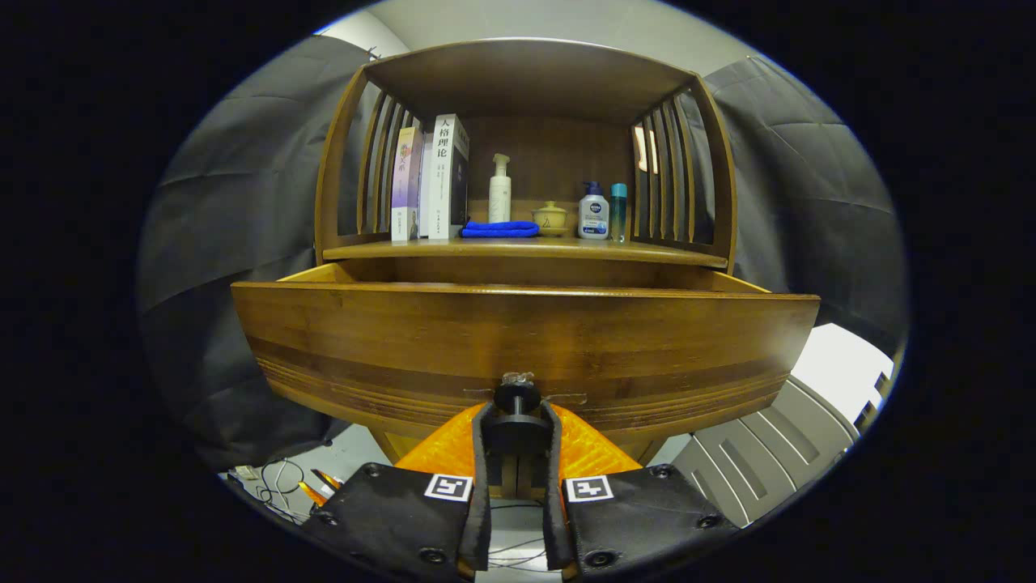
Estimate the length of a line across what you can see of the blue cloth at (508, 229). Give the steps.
Actual span ≈ 13.4 cm
Edges: (462, 229), (538, 229)
Span in the image = 538 - 462 = 76 px
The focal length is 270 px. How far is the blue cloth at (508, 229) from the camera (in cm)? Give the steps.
Distance from the camera = focal length × actual span / span in the image = 270 × 13.4 / 76 = 47.6 cm
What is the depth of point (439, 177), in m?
0.378
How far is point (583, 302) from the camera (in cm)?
13.2
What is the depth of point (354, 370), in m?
0.149
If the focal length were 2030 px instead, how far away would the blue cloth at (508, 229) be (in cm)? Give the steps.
Distance from the camera = focal length × actual span / span in the image = 2030 × 13.4 / 76 = 357.9 cm
